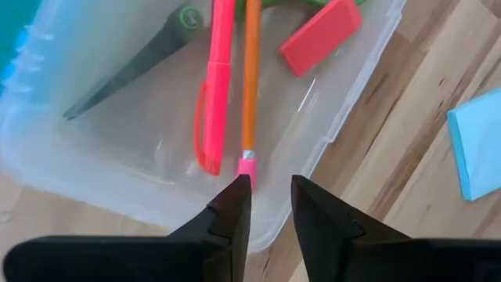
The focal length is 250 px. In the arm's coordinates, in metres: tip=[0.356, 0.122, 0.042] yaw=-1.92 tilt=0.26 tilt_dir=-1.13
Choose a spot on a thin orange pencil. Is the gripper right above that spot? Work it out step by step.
Thin orange pencil: pixel (247, 164)
Where the gripper would land: (256, 164)
Gap right in the picture ≈ -0.007 m
Gap up in the picture ≈ 0.001 m
Picture right, in the arm's axes = (cos(yaw), sin(yaw)) = (cos(-1.92), sin(-1.92)) = (-0.342, -0.940)
Picture up, in the arm's axes = (-sin(yaw), cos(yaw)) = (0.940, -0.342)
Move = gap right * picture right + gap up * picture up = -0.007 * (-0.342, -0.940) + 0.001 * (0.940, -0.342) = (0.003, 0.006) m
Target = tip + move = (0.356, 0.122) + (0.003, 0.006) = (0.359, 0.128) m
Length of the move = sqrt(0.003^2 + 0.006^2) = 0.007 m
Lined up (within 0.02 m)? 0.007 < 0.02, so yes
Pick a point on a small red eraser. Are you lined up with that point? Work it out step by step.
Small red eraser: pixel (334, 23)
Where the gripper would land: (256, 164)
Gap right in the picture ≈ 0.043 m
Gap up in the picture ≈ 0.080 m
Picture right, in the arm's axes = (cos(yaw), sin(yaw)) = (cos(-1.92), sin(-1.92)) = (-0.342, -0.940)
Picture up, in the arm's axes = (-sin(yaw), cos(yaw)) = (0.940, -0.342)
Move = gap right * picture right + gap up * picture up = 0.043 * (-0.342, -0.940) + 0.080 * (0.940, -0.342) = (0.060, -0.068) m
Target = tip + move = (0.356, 0.122) + (0.060, -0.068) = (0.416, 0.054) m
Length of the move = sqrt(0.060^2 + (-0.068)^2) = 0.091 m
Lined up (within 0.02 m)? 0.091 >= 0.02, so no
